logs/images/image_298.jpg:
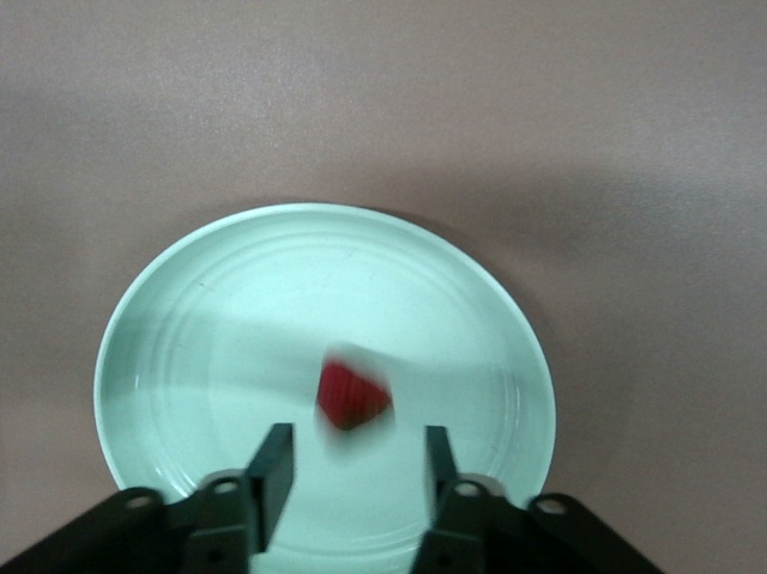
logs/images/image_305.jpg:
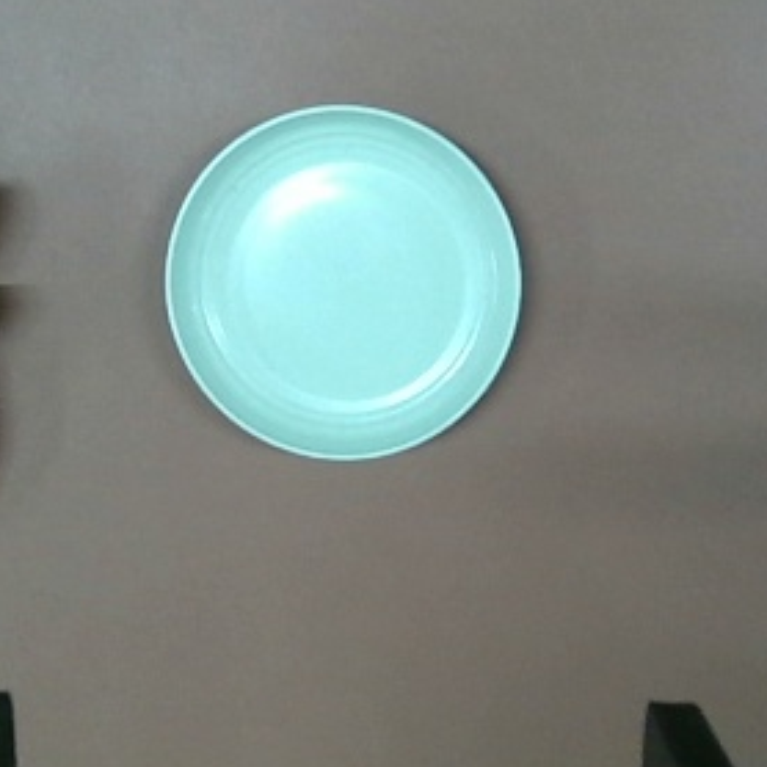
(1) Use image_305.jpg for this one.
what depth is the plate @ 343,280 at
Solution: 61.8 centimetres
